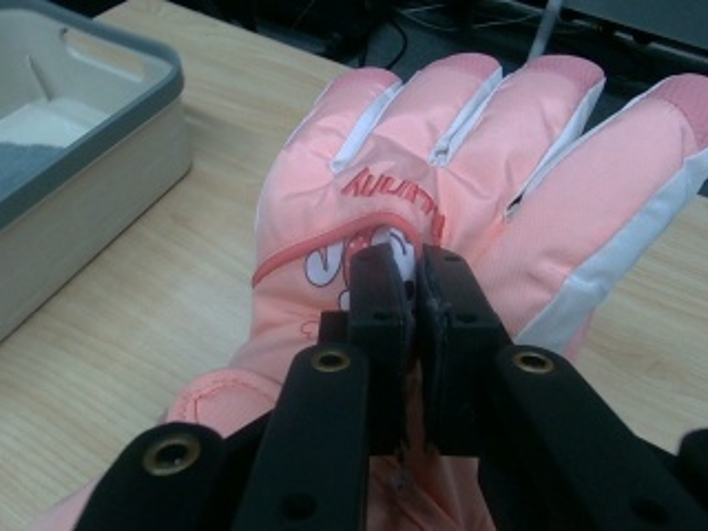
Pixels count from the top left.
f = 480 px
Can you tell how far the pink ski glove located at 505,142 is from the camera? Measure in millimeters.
Roughly 126 mm from the viewpoint.
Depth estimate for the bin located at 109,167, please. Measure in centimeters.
29.6 cm.
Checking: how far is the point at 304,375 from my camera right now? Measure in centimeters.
The depth is 6.9 cm.
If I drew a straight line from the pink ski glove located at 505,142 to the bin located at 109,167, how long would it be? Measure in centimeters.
It's about 25.8 cm.
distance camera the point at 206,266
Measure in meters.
Close to 0.329 m.
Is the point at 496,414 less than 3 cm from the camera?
no
